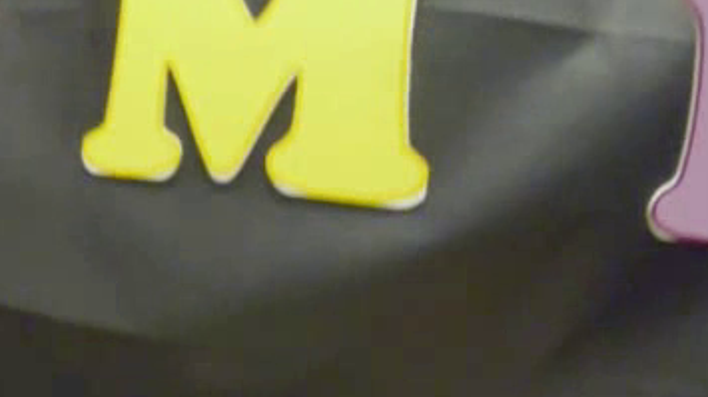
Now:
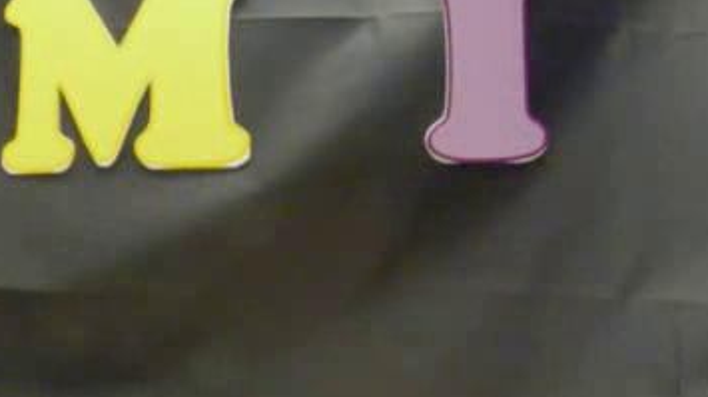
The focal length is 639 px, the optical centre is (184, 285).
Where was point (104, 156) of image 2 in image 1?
[222, 166]
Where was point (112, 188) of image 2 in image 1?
[229, 211]
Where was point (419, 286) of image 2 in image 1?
[597, 382]
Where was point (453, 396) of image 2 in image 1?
out of view
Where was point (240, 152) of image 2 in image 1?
[412, 188]
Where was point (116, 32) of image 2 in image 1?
[254, 2]
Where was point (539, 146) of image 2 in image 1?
out of view
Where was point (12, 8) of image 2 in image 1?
out of view
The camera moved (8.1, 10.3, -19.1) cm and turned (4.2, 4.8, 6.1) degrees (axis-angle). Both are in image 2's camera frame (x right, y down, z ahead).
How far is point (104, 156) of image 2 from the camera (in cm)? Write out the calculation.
Match in image 1: (222, 166)
Lens distortion: too large to triangulate
Estimated depth: about 80.8 cm
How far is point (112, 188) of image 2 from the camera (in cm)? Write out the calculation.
Match in image 1: (229, 211)
Lens distortion: too large to triangulate
Estimated depth: about 80.9 cm
